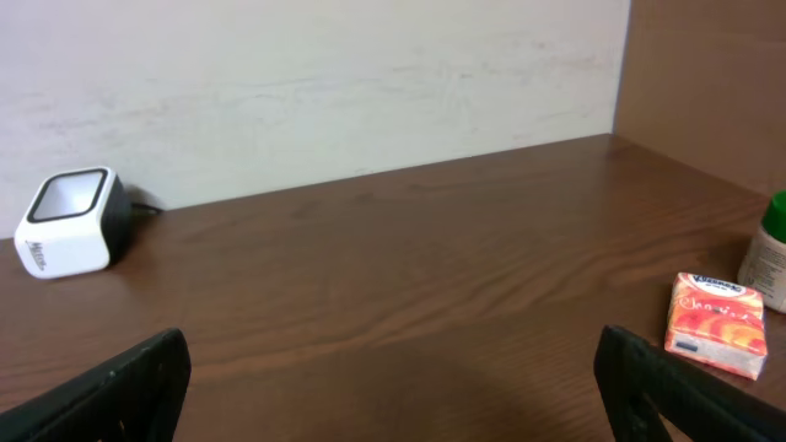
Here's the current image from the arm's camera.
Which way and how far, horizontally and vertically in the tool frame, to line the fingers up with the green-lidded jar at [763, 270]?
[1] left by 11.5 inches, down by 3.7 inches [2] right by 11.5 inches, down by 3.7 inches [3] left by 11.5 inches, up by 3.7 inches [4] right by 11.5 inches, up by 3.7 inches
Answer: 2
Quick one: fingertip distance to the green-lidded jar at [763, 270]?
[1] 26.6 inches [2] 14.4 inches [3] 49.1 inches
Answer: 2
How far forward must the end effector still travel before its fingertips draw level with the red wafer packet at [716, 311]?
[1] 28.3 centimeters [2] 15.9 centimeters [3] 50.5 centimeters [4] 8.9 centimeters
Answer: 2
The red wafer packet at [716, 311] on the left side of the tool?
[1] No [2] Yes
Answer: 1
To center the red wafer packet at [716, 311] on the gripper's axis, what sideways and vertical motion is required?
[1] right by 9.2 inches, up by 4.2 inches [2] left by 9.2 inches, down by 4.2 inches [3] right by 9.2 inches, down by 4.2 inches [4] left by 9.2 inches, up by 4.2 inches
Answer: 3
